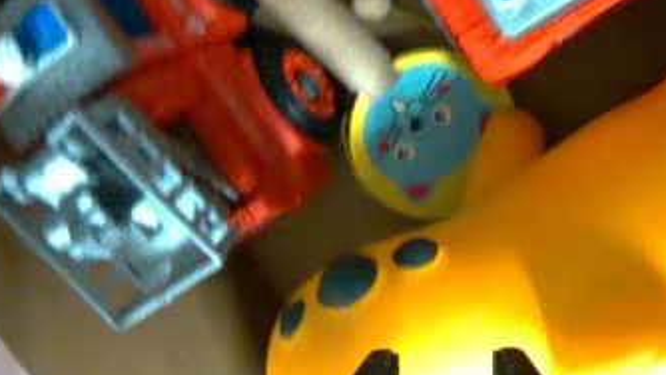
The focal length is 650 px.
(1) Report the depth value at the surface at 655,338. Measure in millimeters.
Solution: 112 millimeters
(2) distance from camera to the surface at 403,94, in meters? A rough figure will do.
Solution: 0.19 meters
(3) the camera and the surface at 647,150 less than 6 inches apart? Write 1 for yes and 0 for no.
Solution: 1
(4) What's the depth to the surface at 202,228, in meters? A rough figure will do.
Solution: 0.15 meters
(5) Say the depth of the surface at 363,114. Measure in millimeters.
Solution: 189 millimeters
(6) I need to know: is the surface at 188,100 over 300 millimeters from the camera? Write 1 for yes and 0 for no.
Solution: 0
